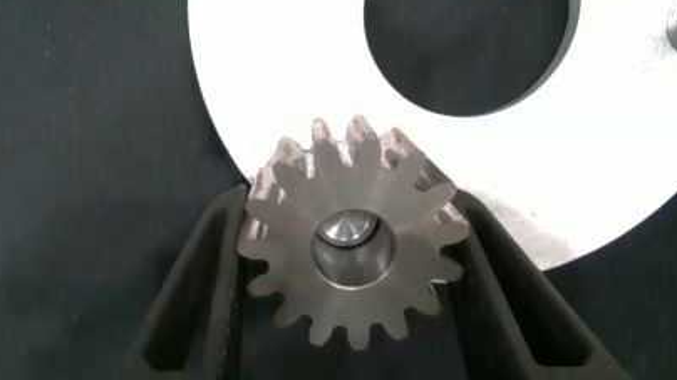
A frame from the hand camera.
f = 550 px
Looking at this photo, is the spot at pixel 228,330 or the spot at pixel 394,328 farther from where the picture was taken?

The spot at pixel 394,328 is farther.

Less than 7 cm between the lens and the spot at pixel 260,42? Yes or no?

no

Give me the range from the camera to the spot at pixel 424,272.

It's about 10.3 cm away.

